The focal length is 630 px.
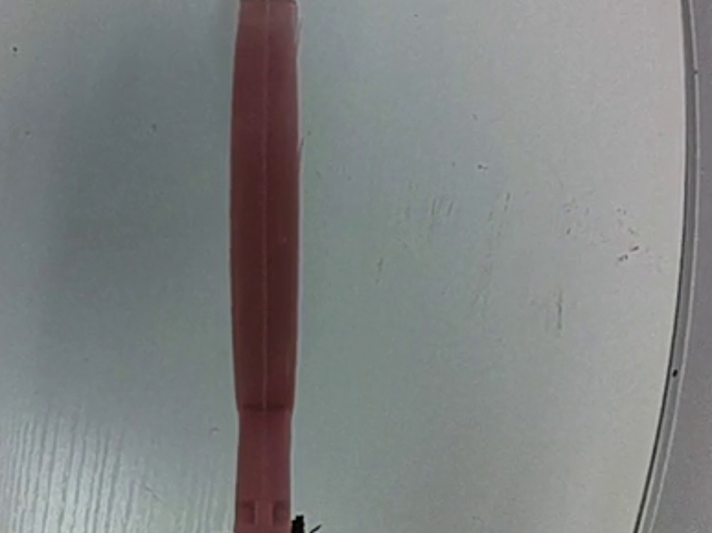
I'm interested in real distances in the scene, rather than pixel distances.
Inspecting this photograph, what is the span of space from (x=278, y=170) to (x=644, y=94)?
323mm

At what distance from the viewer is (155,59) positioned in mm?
238

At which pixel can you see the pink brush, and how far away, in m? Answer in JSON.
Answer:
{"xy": [265, 214], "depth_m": 0.087}

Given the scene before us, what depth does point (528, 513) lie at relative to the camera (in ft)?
0.983

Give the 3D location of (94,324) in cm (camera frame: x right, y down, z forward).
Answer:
(-9.9, 2.3, 22.6)

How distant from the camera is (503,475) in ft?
0.962

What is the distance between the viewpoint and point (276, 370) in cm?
9.0

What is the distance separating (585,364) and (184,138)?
0.226 metres

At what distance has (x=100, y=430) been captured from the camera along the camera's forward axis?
0.740 ft

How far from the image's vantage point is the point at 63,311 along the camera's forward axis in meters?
0.222

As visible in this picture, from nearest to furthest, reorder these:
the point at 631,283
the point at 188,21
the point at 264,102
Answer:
the point at 264,102 < the point at 188,21 < the point at 631,283

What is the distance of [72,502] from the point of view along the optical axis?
0.220 meters

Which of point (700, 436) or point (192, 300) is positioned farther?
point (700, 436)

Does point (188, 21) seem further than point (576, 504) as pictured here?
No

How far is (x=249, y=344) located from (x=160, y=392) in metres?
0.163

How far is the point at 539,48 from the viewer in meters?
0.310

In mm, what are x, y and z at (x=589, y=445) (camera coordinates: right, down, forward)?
(126, 95, 315)

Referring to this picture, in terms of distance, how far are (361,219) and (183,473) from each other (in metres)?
0.128
